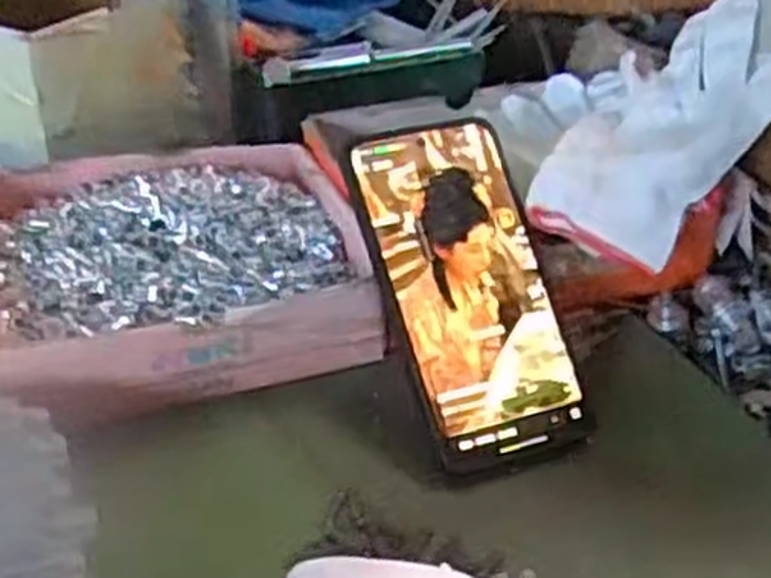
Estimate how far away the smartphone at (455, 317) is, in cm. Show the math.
Edge pixels: (401, 127), (518, 460)
True span parallel to the image plane ≈ 15.8 cm
Span in the image = sqrt((518 - 401)^2 + (460 - 127)^2) = 353 px
Focal length ≈ 1050 px
Depth = focal length * true span / span in the image = 1050 * 15.8 / 353 = 47.0 cm
